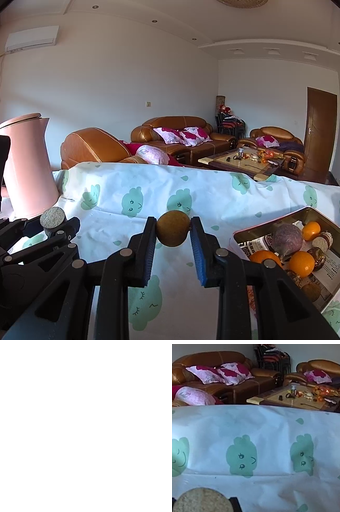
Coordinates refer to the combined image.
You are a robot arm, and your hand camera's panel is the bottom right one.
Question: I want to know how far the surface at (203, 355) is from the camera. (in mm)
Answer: Around 2703 mm.

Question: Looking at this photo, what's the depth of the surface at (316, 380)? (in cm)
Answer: Looks like 333.5 cm.

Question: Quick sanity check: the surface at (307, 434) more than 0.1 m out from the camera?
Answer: yes

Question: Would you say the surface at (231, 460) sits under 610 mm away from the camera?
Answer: yes

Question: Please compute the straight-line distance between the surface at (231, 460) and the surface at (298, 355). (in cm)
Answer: The distance is about 437.8 cm.

